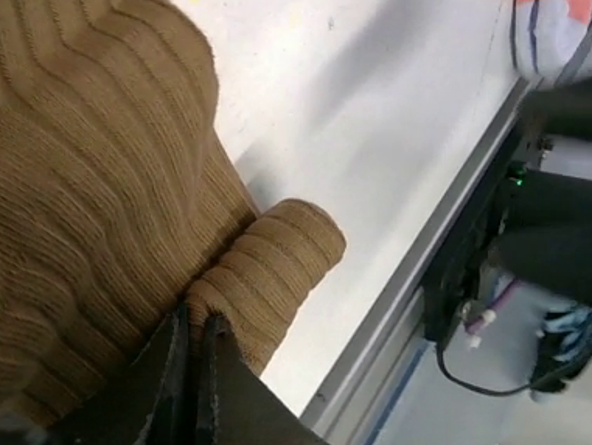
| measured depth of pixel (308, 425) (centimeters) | 25.4 |
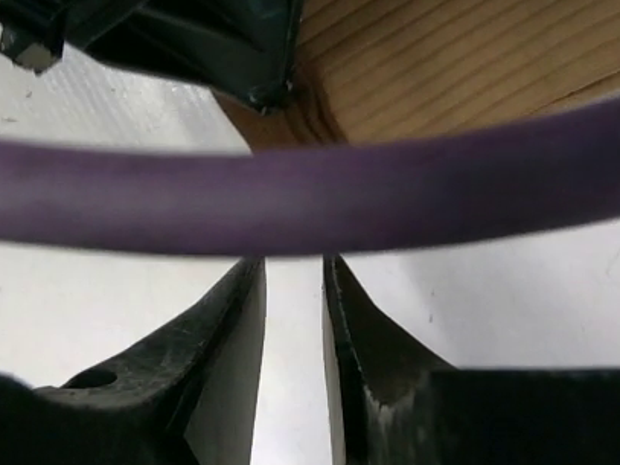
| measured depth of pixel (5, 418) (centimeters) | 3.9 |
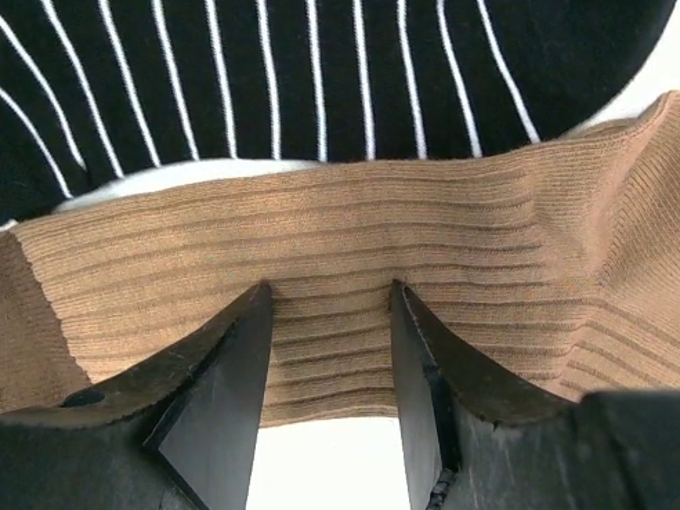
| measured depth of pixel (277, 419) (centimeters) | 16.3 |
